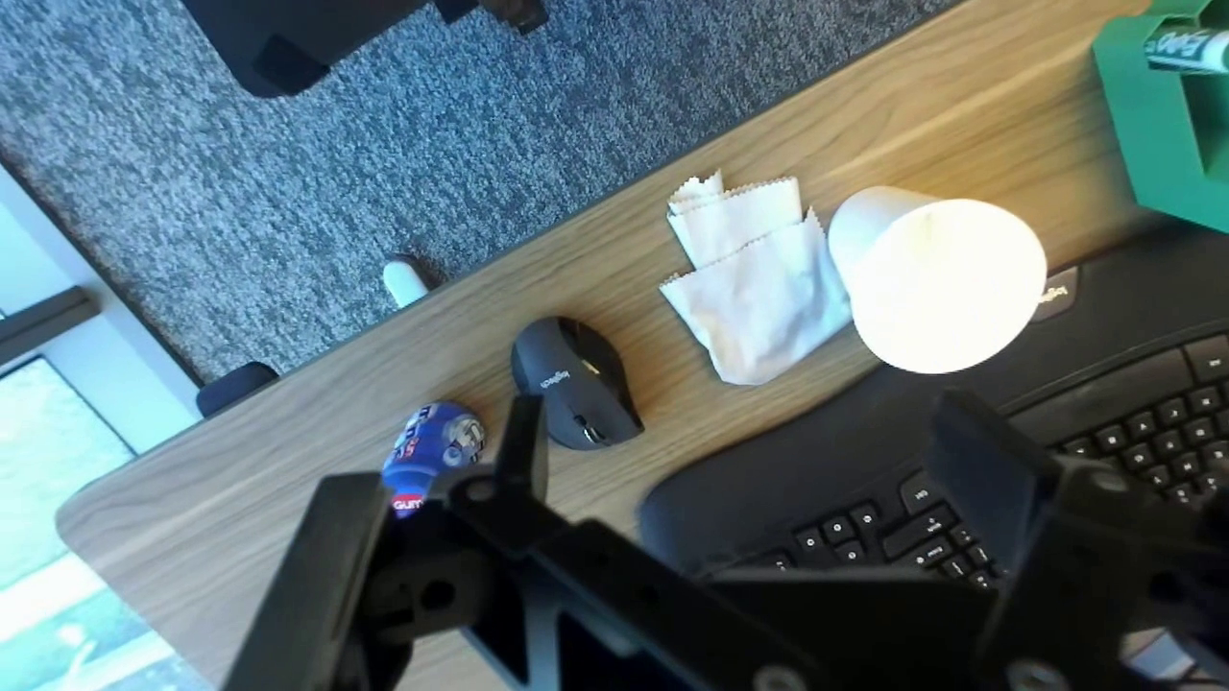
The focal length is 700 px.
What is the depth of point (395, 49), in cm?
109.3
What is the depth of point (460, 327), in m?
0.471
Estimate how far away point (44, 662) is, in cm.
154.7
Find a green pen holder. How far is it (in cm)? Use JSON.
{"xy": [1167, 104], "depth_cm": 35.3}
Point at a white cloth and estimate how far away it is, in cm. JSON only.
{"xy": [761, 298], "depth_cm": 44.8}
